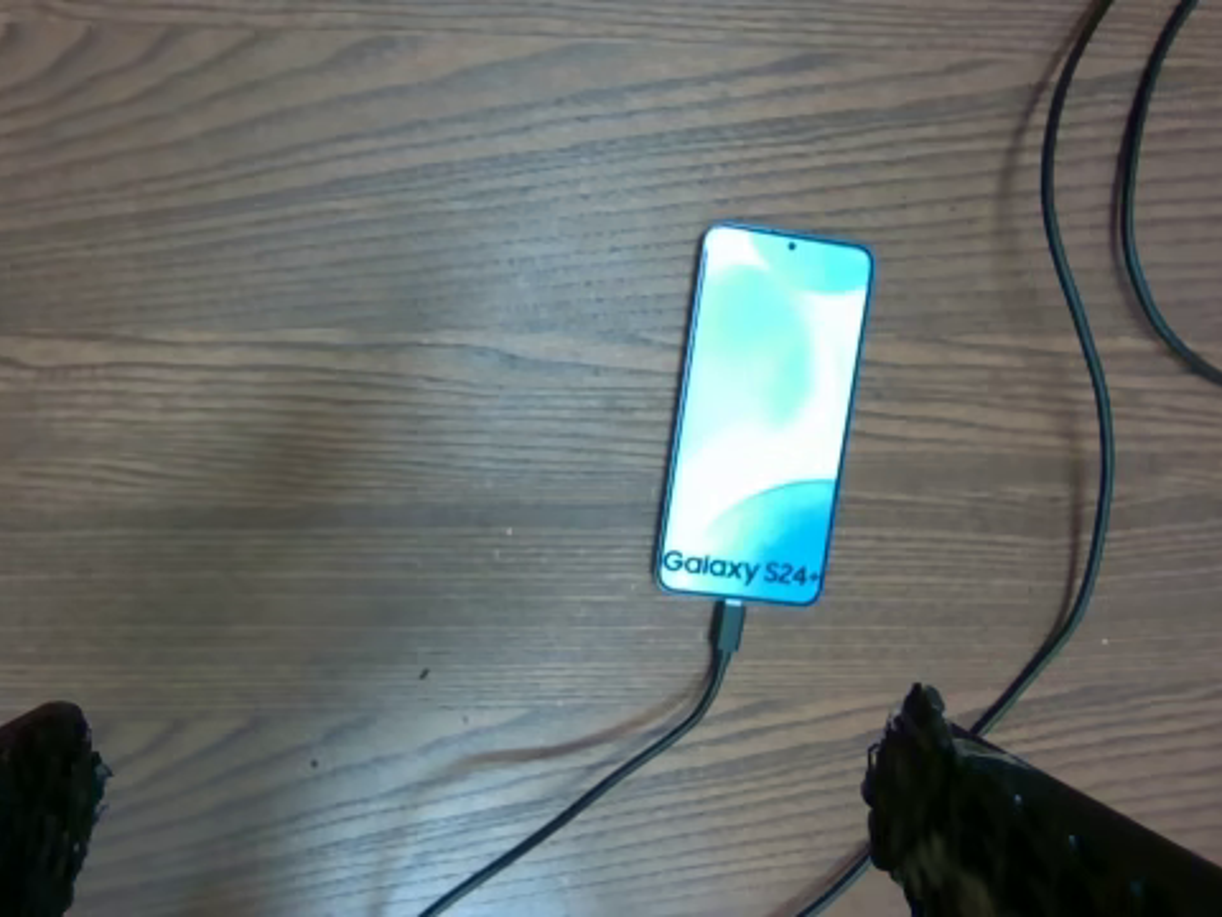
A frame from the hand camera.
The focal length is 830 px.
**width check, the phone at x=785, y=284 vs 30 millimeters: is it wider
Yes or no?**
yes

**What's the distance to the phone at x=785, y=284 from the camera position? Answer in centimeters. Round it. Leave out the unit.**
35

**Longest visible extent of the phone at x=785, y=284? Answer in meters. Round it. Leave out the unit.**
0.16

